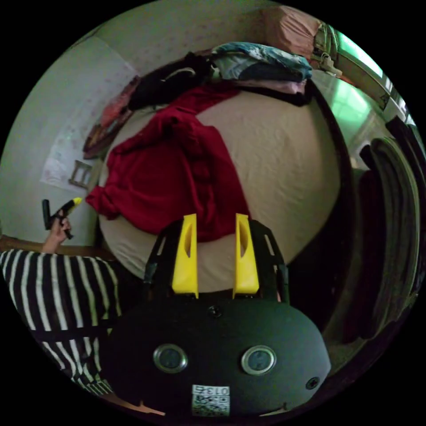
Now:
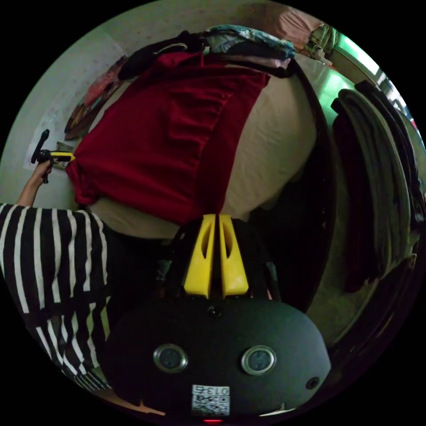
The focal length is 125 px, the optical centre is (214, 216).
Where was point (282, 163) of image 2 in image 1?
[300, 228]
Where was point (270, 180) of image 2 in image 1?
[287, 248]
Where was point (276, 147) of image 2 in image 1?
[296, 209]
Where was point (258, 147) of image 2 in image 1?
[277, 210]
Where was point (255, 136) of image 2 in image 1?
[275, 197]
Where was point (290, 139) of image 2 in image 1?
[311, 195]
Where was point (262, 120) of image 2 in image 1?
[282, 174]
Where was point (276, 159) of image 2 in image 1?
[295, 224]
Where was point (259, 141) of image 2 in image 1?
[278, 203]
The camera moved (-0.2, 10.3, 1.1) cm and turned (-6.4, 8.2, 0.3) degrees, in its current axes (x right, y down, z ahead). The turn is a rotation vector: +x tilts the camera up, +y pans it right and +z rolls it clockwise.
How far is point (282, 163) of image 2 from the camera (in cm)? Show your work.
Same point in image 1: (300, 228)
Lens distortion: too large to triangulate
Depth: about 21.7 cm
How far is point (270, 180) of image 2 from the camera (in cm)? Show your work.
Same point in image 1: (287, 248)
Lens distortion: too large to triangulate
Depth: about 22.1 cm
